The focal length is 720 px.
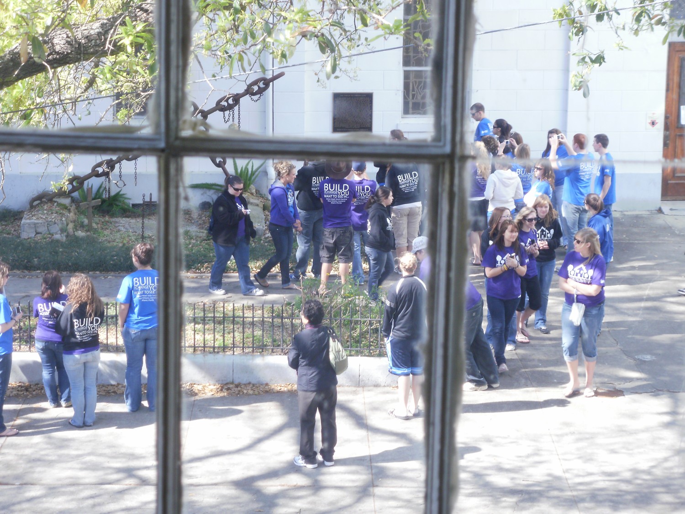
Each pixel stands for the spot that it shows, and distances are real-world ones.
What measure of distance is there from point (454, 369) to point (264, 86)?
3586 mm

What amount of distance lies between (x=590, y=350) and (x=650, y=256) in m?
3.57

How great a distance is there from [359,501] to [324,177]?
11.5ft

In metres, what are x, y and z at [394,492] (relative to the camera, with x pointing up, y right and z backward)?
(-1.28, 0.28, -3.90)

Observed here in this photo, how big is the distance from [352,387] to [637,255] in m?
4.36

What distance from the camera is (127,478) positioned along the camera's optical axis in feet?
13.1

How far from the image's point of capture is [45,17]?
3340 millimetres

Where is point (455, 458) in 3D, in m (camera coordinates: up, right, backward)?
(-0.29, 0.16, -1.04)

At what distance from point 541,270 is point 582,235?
105cm

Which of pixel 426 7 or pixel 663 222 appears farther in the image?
pixel 663 222

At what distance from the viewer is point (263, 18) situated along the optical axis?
3.96 m

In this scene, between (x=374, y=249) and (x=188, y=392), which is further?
(x=374, y=249)

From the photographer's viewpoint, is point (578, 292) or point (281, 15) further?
point (578, 292)

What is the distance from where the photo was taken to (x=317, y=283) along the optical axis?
5.98m

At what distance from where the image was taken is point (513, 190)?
591cm

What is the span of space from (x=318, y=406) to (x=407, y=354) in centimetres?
78

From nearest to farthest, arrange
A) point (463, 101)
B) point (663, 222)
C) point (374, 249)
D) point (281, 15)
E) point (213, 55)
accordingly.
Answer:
point (463, 101) < point (281, 15) < point (213, 55) < point (374, 249) < point (663, 222)

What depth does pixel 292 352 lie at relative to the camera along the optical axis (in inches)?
163

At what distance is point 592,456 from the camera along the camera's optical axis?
165 inches

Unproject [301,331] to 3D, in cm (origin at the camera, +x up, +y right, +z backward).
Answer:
(-44, -24, -425)

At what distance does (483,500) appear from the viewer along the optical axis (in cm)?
381

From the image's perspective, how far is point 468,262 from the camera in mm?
1046

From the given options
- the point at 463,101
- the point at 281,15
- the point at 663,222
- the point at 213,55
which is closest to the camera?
the point at 463,101
